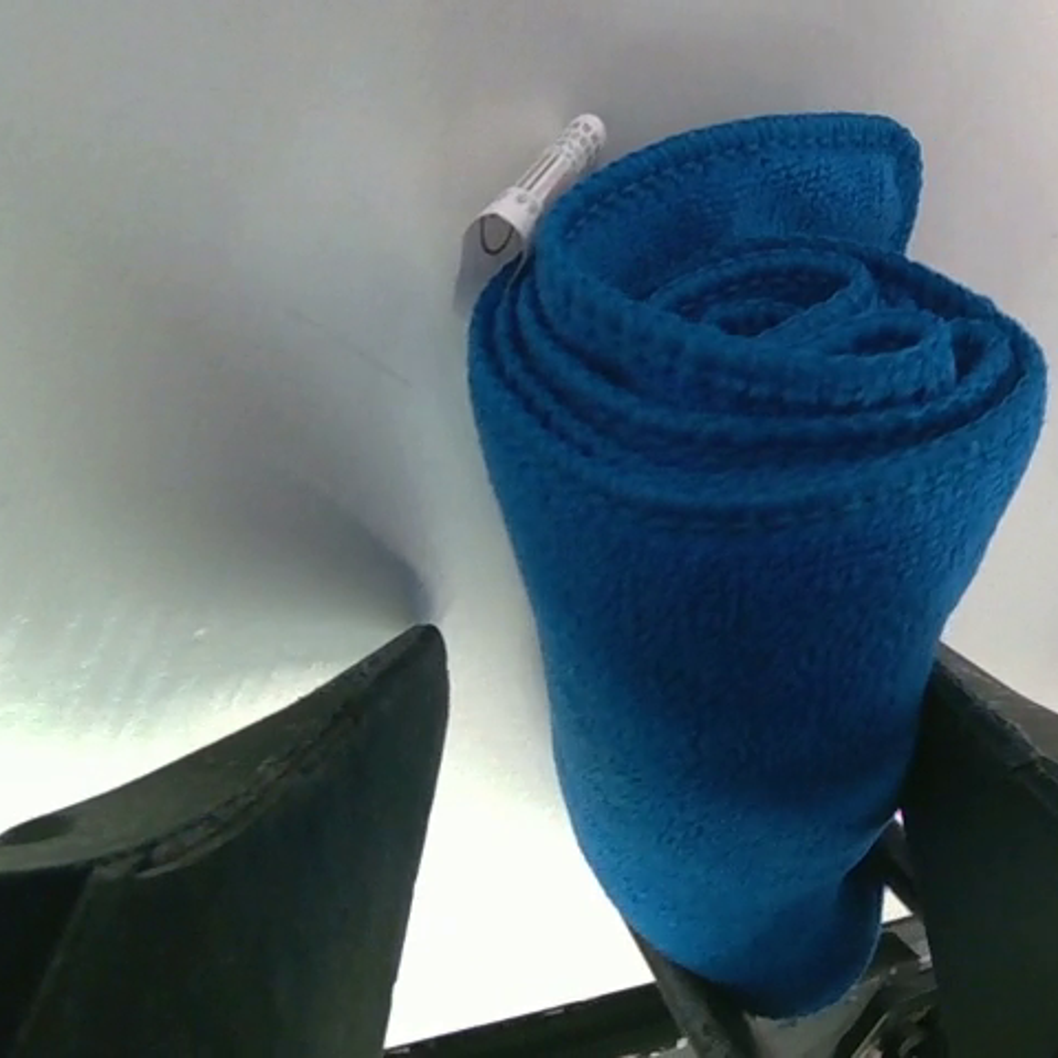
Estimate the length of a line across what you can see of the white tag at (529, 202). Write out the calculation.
Physical span ≈ 2.8 cm
Opposite edges: (456, 276), (606, 126)
Span in pixels = √((606 − 456)² + (276 − 126)²) = 212 px
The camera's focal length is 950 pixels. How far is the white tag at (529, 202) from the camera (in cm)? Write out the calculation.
Depth = focal length × physical span / span in pixels = 950 × 2.8 / 212 = 12.5 cm
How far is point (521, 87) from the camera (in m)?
0.115
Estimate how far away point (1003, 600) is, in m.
0.301
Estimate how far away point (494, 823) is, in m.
0.195
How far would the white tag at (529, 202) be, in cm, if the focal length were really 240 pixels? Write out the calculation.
Depth = focal length × physical span / span in pixels = 240 × 2.8 / 212 = 3.2 cm
